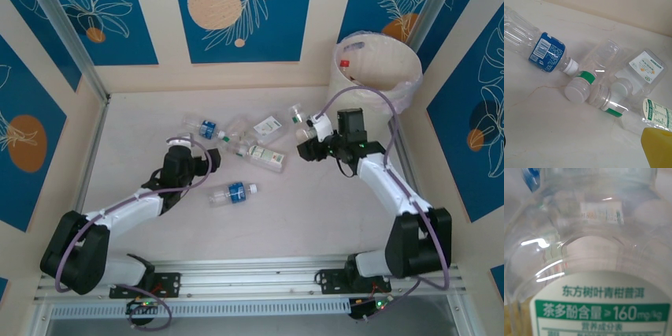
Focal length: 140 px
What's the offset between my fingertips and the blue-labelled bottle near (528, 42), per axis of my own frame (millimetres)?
left by 69 mm / up by 37 mm / forward by 154 mm
